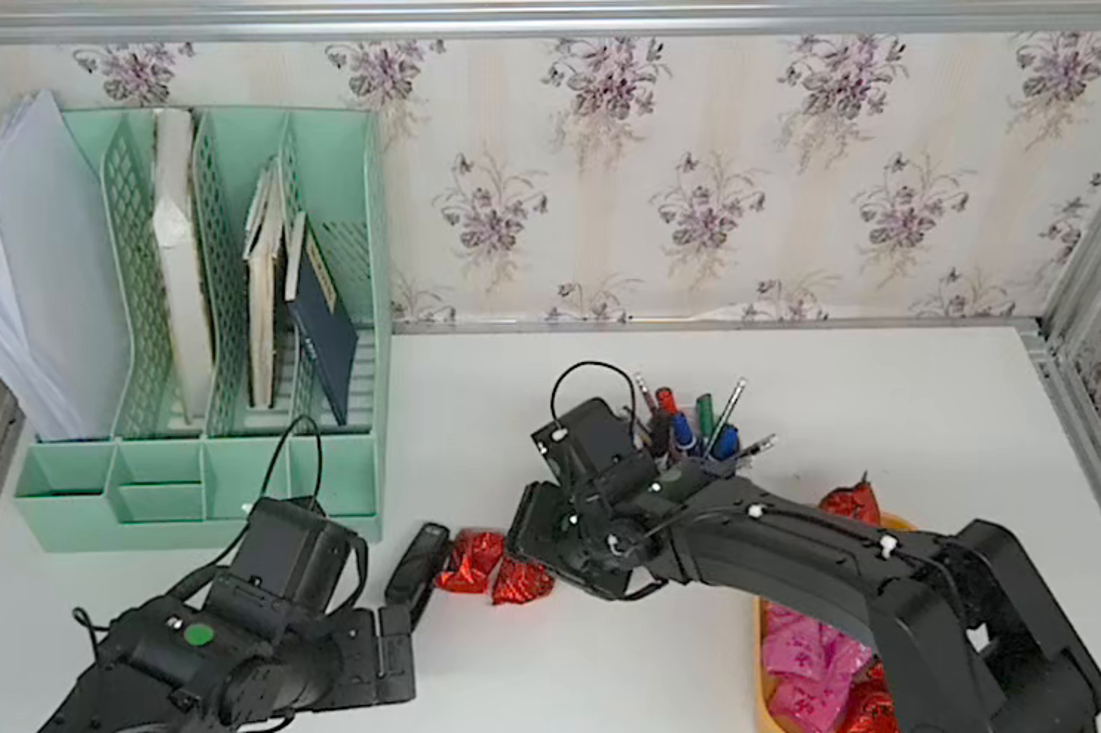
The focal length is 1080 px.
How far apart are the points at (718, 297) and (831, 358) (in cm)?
15.4
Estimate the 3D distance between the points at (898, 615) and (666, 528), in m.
0.192
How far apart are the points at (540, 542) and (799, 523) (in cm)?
28.5
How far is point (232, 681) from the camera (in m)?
0.561
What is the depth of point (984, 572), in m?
0.559
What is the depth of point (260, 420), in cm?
114.4
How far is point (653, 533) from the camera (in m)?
0.716
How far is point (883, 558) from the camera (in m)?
0.588
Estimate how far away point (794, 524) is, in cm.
65.0
